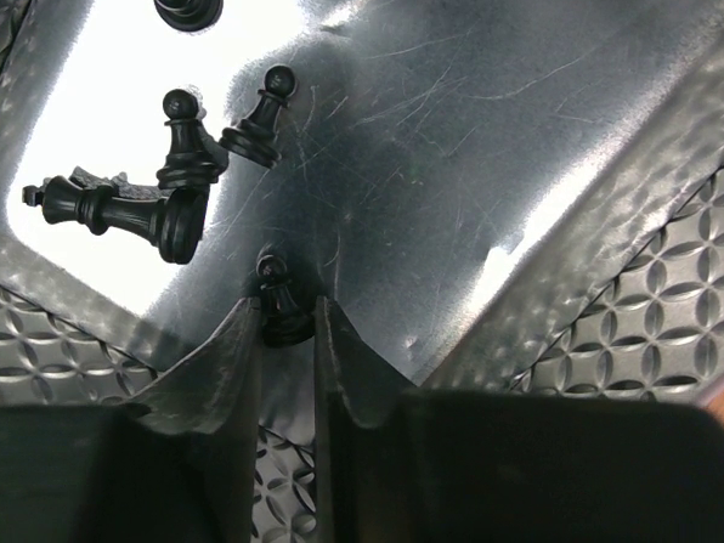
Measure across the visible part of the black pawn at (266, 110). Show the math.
Real size ≈ 2.4 cm
Edge pixels: (246, 157), (286, 67)
Apparent size = √((286 - 246)² + (157 - 67)²) = 98 px
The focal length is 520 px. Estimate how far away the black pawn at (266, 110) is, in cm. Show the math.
Depth = focal length · real size / apparent size = 520 · 2.4 / 98 = 12.7 cm
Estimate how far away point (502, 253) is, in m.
0.147
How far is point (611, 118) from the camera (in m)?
0.134
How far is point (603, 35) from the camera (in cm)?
12.7
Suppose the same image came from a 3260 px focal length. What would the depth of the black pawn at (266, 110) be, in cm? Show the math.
Depth = focal length · real size / apparent size = 3260 · 2.4 / 98 = 79.8 cm
